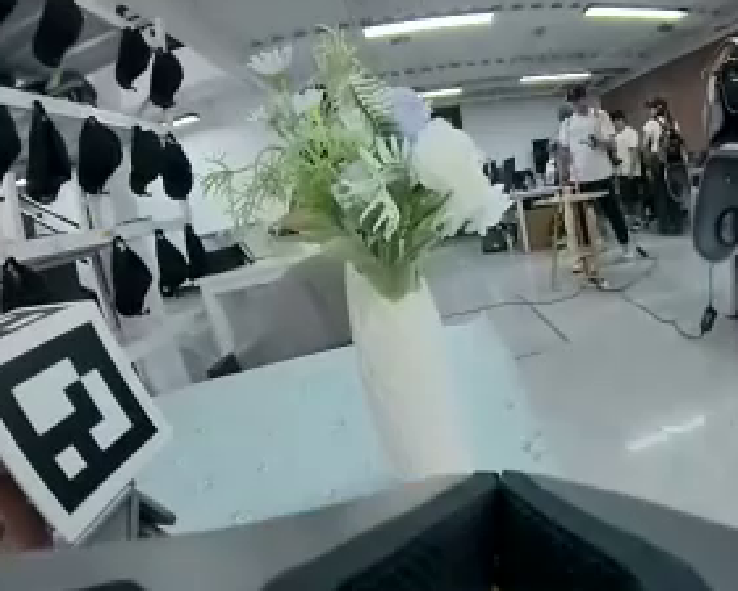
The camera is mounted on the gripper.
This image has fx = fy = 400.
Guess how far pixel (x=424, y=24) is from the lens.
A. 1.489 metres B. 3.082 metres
B

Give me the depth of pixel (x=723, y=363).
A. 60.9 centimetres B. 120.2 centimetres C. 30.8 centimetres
B

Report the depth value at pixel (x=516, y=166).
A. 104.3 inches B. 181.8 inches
B

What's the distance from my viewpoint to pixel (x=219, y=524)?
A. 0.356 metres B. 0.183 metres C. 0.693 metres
A

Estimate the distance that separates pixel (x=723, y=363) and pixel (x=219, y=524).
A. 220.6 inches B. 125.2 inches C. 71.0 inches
C

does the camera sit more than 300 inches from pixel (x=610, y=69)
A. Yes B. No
B

